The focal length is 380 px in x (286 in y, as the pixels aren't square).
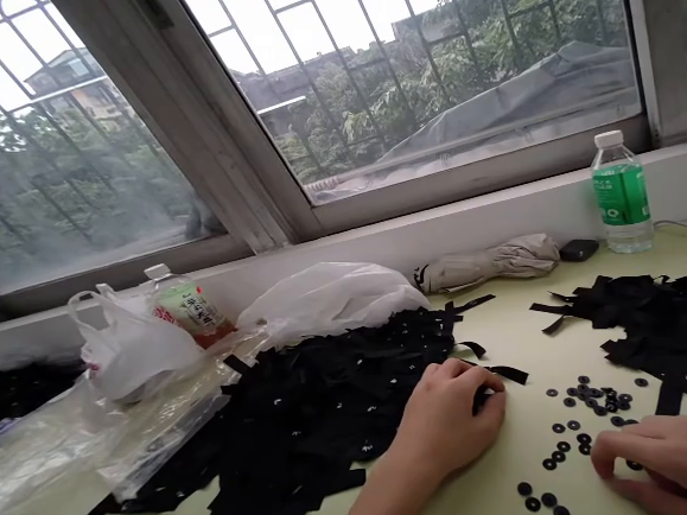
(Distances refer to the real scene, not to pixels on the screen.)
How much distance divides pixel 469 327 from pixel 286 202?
0.474 m

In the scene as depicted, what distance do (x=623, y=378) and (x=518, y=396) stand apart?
97mm

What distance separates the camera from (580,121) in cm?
68.3

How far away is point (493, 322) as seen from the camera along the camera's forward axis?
0.474 m

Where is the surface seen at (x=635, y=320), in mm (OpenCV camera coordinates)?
(311, 90, 362)

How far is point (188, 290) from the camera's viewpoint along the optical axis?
0.671 m

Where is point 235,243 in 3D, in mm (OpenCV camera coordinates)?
(-219, -41, 851)

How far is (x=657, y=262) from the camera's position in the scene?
1.461ft

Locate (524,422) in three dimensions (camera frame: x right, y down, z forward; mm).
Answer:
(158, 191, 318)

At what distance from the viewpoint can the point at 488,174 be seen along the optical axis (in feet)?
2.175

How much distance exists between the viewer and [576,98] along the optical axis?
2.443ft

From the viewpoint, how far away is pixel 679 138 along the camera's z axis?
53.0cm

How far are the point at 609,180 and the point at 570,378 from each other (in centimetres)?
34.2

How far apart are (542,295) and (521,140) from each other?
0.468 meters

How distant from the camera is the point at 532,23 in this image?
1447 millimetres

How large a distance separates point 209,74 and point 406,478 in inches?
30.06

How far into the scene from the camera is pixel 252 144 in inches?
27.65
